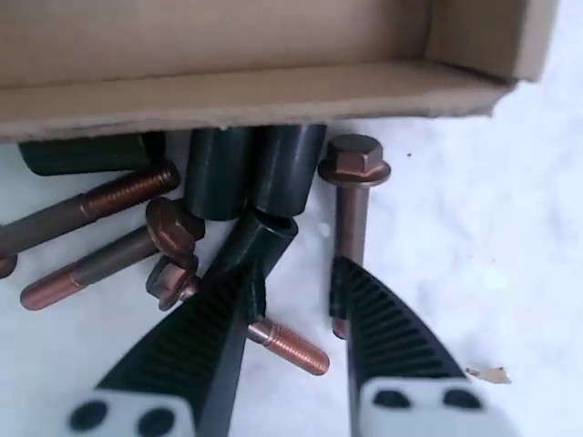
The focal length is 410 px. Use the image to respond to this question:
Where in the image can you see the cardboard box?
(245,92)

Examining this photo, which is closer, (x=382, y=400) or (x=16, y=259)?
(x=382, y=400)

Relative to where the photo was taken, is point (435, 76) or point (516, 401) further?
point (516, 401)

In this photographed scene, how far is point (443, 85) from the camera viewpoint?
0.293 ft

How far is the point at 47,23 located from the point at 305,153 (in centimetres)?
8.0

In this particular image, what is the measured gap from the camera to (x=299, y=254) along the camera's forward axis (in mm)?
148

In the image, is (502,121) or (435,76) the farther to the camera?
(502,121)

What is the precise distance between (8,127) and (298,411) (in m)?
0.155

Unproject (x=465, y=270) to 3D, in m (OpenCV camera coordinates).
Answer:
(0.059, 0.019, 0.148)

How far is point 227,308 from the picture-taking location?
0.107 metres

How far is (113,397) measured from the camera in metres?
0.076

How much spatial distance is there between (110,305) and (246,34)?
0.381 feet

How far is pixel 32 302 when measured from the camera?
0.496 ft

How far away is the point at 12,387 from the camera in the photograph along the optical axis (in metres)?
0.187

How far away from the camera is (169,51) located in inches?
4.52

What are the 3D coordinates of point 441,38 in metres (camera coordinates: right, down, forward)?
(0.035, -0.046, 0.104)

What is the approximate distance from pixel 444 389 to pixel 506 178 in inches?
3.15

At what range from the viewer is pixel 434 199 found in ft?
0.448
